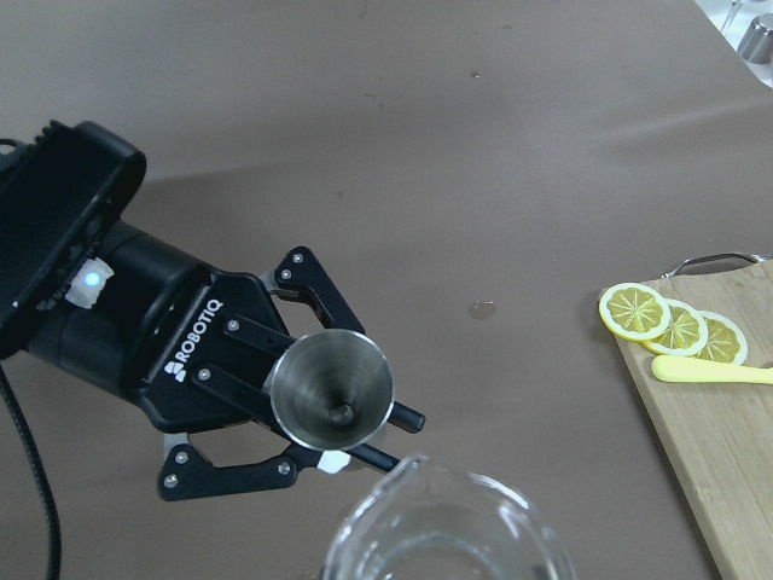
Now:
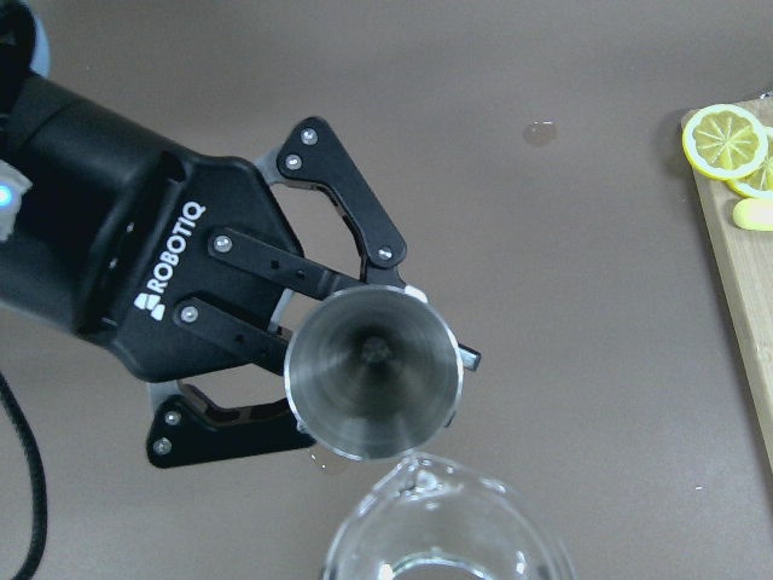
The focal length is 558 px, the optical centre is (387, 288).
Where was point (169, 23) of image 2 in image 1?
[183, 232]
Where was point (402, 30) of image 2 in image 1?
[368, 236]
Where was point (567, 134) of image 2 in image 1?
[505, 310]
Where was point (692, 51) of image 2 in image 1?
[600, 247]
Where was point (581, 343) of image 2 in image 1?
[534, 491]
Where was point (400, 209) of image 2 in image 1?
hidden
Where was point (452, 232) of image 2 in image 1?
[410, 391]
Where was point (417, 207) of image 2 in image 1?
hidden
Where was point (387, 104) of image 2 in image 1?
[355, 289]
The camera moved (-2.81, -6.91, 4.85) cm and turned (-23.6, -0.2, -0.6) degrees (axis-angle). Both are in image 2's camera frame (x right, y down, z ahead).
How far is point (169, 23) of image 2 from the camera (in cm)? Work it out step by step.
Match in image 1: (183, 232)
Lens distortion: small
Without the rotation = (183, 232) rotated by (23.6, 0.2, 0.6) degrees = (158, -28)
Shift in y = -28 - 23 = -51 px
Pixels from centre = -28 - 288 = -316 px
Depth = (focal length * move down - pixels from centre * move ahead) / shift = (558 * (-6.91) - (-316) * 4.85) / (-51) = (-3855.78 - (-1532.6)) / (-51) = -2323.18 / (-51) = 45.6 cm
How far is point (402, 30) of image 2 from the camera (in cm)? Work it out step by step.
Match in image 1: (368, 236)
Lens distortion: small
Without the rotation = (368, 236) rotated by (23.6, 0.2, 0.6) degrees = (369, -21)
Shift in y = -21 - 30 = -51 px
Pixels from centre = -21 - 288 = -309 px
Depth = (focal length * move down - pixels from centre * move ahead) / shift = (558 * (-6.91) - (-309) * 4.85) / (-51) = (-3855.78 - (-1498.65)) / (-51) = -2357.13 / (-51) = 46.2 cm
